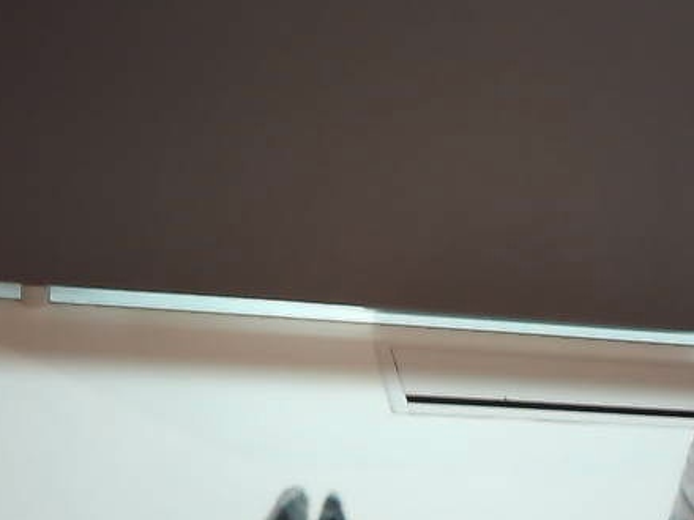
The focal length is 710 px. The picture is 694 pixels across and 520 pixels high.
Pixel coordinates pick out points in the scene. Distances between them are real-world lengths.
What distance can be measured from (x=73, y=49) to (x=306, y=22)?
0.18 meters

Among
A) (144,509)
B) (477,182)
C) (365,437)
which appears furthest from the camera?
(477,182)

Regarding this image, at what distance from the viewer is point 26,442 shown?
484 mm

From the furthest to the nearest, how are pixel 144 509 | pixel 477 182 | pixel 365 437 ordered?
pixel 477 182 → pixel 365 437 → pixel 144 509

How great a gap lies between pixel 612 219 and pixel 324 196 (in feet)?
0.90

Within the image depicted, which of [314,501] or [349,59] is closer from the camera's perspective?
[314,501]

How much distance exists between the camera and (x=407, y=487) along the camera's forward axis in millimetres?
479

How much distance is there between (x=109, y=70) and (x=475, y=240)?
1.149ft

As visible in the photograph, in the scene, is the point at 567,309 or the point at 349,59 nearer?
the point at 349,59

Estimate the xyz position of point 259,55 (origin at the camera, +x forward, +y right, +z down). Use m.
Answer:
(0.585, -0.071, -0.167)

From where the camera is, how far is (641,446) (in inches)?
21.91

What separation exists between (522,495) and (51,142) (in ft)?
1.51

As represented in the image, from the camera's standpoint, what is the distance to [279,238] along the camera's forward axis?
0.66 m

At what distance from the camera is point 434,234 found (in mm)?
663

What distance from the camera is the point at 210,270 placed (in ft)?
2.18

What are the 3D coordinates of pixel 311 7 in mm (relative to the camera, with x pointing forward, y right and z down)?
(571, -28, -203)

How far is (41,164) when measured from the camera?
0.61 meters

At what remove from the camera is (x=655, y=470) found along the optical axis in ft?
1.73

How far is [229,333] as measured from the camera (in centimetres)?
65.6

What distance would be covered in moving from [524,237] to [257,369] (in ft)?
0.91

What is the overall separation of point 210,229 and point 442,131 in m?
0.22

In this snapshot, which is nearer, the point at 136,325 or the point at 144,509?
the point at 144,509

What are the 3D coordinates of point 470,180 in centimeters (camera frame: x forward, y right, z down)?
(64.2, 11.2, -7.2)
